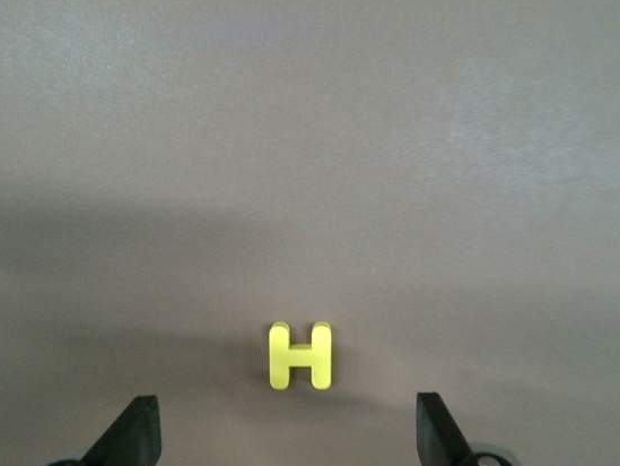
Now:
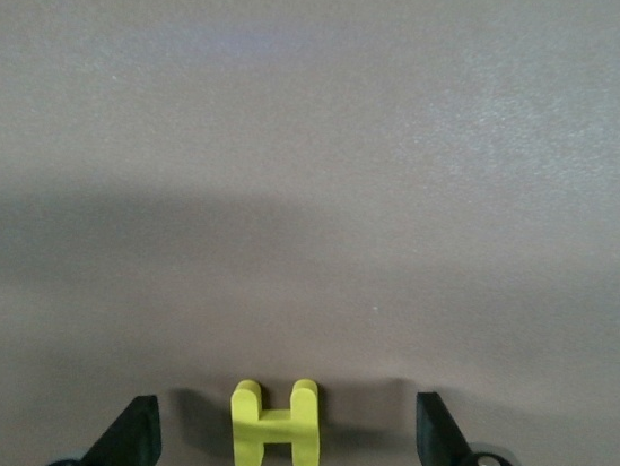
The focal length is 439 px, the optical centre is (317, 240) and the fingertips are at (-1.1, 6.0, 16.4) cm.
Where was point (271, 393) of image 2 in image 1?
[296, 331]
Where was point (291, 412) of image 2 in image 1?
[312, 345]
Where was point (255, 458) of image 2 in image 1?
[284, 377]
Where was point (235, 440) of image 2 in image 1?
[271, 363]
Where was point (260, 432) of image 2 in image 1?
[288, 358]
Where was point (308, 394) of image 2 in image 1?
[325, 331]
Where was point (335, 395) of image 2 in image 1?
[345, 333]
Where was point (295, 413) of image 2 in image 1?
[314, 346]
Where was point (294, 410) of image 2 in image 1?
[314, 343]
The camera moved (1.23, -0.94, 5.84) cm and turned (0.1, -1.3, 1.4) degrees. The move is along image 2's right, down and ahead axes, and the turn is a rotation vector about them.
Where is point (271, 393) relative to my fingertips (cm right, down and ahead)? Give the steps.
In image 1: (296, 331)
Lens distortion: small
With the camera's turn undone = (296, 331) rotated by (-0.1, 1.3, -1.4) degrees = (308, 332)
Disparity in y = 332 - 393 = -61 px
Pixels from centre = 332 - 240 = 92 px
Depth = (focal length · move down - pixels from centre · move ahead) / disparity = (439 · (-0.94) - 92 · 5.84) / (-61) = (-412.66 - 537.28) / (-61) = -949.94 / (-61) = 15.6 cm
Right of the camera = (x - centre x) · depth / focal length = (271 - 317) · 15.6 / 439 = -1.6 cm
Down from the camera = (y - centre y) · depth / focal length = (393 - 240) · 15.6 / 439 = 5.4 cm
Offset = (right, down, depth) - fingertips = (-1.6, 5.4, 15.6) - (-1.1, 6.0, 16.4) = (-0.5, -0.6, -0.8) cm
If I closed now, would that point be between the fingertips? yes
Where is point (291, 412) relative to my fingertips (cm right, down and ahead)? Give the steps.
In image 1: (312, 345)
Lens distortion: small
With the camera's turn undone = (312, 345) rotated by (-0.1, 1.3, -1.4) degrees = (325, 346)
Disparity in y = 346 - 412 = -66 px
Pixels from centre = 346 - 240 = 106 px
Depth = (focal length · move down - pixels from centre · move ahead) / disparity = (439 · (-0.94) - 106 · 5.84) / (-66) = (-412.66 - 619.04) / (-66) = -1031.7 / (-66) = 15.6 cm
Right of the camera = (x - centre x) · depth / focal length = (291 - 317) · 15.6 / 439 = -0.9 cm
Down from the camera = (y - centre y) · depth / focal length = (412 - 240) · 15.6 / 439 = 6.1 cm
Offset = (right, down, depth) - fingertips = (-0.9, 6.1, 15.6) - (-1.1, 6.0, 16.4) = (0.2, 0.1, -0.8) cm
If I closed now, would that point be between the fingertips? yes
